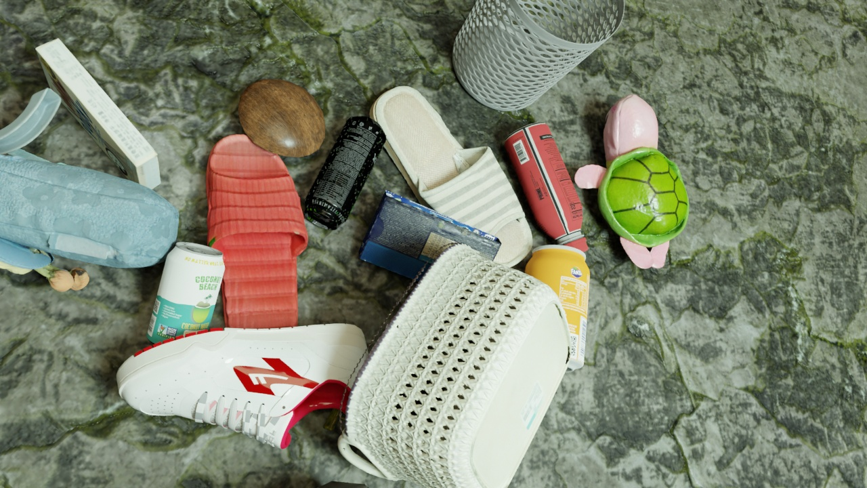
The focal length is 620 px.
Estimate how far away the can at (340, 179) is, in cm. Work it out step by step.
Edge pixels: (371, 118), (317, 225)
Actual size across the line of sight ≈ 13.9 cm
Size in pixels = √((371 − 317)² + (225 − 118)²) = 120 px
Depth = focal length × actual size ÷ size in pixels = 620 × 13.9 ÷ 120 = 71.8 cm
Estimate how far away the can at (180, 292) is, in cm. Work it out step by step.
Edge pixels: (184, 241), (157, 342)
Actual size across the line of sight ≈ 10.3 cm
Size in pixels = √((184 − 157)² + (342 − 241)²) = 105 px
Depth = focal length × actual size ÷ size in pixels = 620 × 10.3 ÷ 105 = 60.8 cm
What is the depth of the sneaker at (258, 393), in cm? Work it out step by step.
Edge pixels: (117, 383), (358, 372)
Actual size across the line of sight ≈ 23.2 cm
Size in pixels = √((358 − 117)² + (383 − 372)²) = 241 px
Depth = focal length × actual size ÷ size in pixels = 620 × 23.2 ÷ 241 = 59.7 cm
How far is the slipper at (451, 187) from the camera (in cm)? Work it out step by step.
Edge pixels: (370, 109), (532, 238)
Actual size across the line of sight ≈ 25.9 cm
Size in pixels = √((532 − 370)² + (238 − 109)²) = 207 px
Depth = focal length × actual size ÷ size in pixels = 620 × 25.9 ÷ 207 = 77.6 cm
